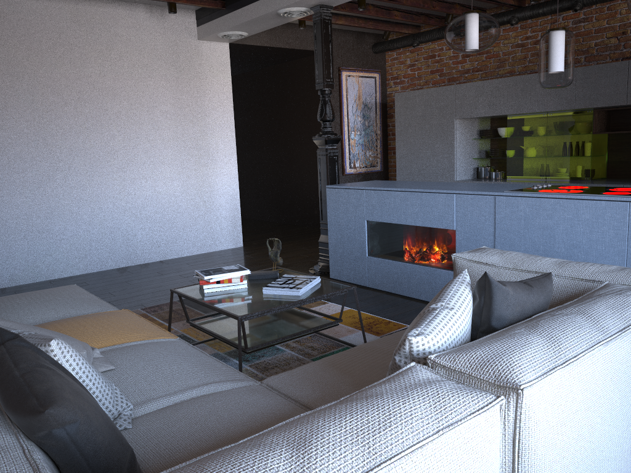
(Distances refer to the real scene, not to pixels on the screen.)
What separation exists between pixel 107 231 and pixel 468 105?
165 inches

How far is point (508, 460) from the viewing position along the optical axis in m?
1.22

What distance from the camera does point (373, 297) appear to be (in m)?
4.25

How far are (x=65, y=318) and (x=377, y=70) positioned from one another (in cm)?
612

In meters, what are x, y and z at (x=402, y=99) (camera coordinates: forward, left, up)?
(6.93, -1.10, 1.78)

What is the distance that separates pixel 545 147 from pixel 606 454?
5081 mm

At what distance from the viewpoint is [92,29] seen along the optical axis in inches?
214

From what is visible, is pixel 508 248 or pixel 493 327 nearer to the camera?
pixel 493 327

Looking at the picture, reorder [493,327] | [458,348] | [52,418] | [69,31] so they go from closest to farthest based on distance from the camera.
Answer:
[52,418]
[458,348]
[493,327]
[69,31]

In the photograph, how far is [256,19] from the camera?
5.27 metres

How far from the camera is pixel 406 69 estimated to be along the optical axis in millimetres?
7711

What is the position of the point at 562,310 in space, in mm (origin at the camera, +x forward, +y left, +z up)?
(1672, -757, -216)

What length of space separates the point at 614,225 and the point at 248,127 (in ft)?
22.8

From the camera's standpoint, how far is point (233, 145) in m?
6.55

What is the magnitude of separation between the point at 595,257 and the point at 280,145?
19.7 feet

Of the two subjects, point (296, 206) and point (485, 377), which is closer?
point (485, 377)

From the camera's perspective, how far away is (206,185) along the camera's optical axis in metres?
6.37

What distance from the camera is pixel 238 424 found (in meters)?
1.55

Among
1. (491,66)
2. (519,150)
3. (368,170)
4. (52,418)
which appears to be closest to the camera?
(52,418)

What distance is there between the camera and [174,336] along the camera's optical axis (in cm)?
249

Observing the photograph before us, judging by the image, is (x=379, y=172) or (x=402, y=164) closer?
(x=402, y=164)

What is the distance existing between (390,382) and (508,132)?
221 inches

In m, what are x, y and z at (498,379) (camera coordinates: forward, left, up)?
(1.23, -0.41, -0.31)
